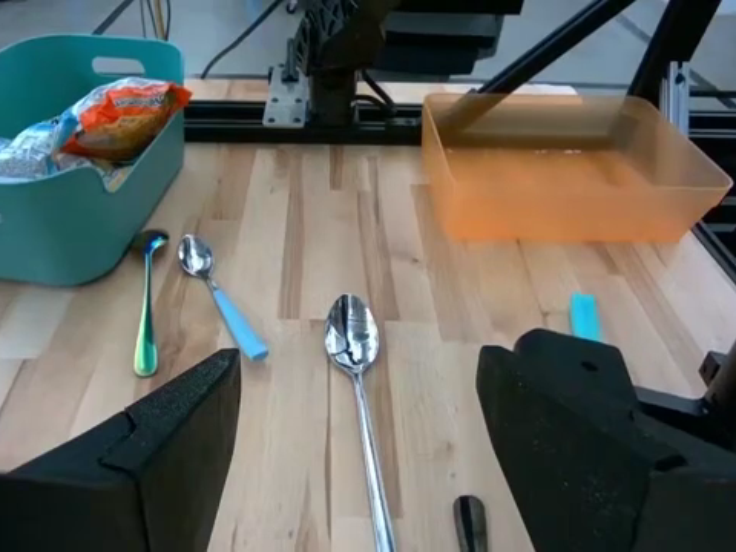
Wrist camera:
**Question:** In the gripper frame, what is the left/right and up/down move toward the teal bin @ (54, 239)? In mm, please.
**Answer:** Go 211 mm left and 45 mm down.

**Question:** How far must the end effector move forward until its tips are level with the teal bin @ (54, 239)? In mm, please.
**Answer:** 268 mm along the approach axis.

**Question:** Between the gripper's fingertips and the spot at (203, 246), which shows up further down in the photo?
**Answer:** The gripper's fingertips are further down in the photo.

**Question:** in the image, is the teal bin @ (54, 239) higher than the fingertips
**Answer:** Yes.

